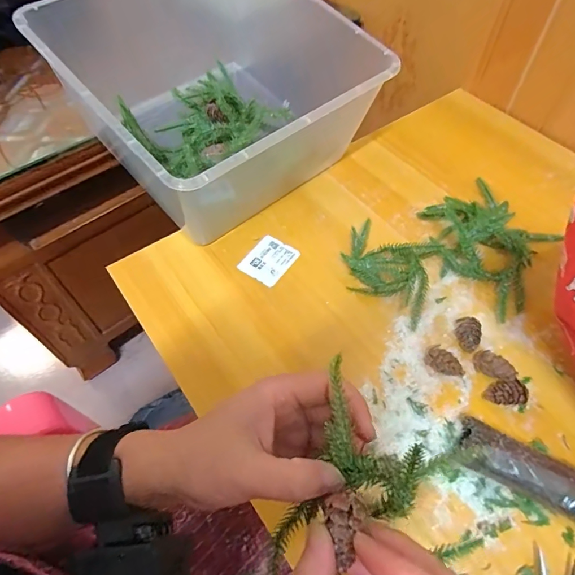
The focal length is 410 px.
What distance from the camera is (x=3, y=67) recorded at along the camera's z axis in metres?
0.670

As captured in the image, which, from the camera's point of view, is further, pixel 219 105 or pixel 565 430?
pixel 219 105

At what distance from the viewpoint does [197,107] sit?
0.518 m

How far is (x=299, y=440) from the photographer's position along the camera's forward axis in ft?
0.801

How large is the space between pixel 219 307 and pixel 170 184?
139 millimetres

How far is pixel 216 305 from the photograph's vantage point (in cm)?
43.5

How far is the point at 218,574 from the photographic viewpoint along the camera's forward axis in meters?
0.383

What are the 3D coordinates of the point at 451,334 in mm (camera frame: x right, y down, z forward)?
(165, 47, 418)

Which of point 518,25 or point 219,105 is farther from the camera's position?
point 518,25

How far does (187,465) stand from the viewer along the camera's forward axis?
8.69 inches

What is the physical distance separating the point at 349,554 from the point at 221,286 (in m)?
0.307

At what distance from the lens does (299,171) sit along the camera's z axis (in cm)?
50.4

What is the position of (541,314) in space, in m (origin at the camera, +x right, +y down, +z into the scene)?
(0.264, 0.028, 0.431)

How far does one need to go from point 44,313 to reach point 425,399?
0.663 meters

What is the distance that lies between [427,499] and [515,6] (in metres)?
0.618

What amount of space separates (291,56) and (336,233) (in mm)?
378

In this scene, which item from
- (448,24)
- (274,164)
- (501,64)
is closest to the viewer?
(274,164)

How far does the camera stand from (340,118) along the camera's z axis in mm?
458

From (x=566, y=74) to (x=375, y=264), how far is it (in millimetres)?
394

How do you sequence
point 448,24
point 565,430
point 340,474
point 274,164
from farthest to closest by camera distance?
point 448,24, point 274,164, point 565,430, point 340,474

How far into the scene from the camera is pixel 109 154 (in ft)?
1.918

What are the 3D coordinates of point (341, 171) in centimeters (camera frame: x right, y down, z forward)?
(7.2, -15.6, 55.7)

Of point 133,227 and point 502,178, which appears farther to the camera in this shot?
point 133,227
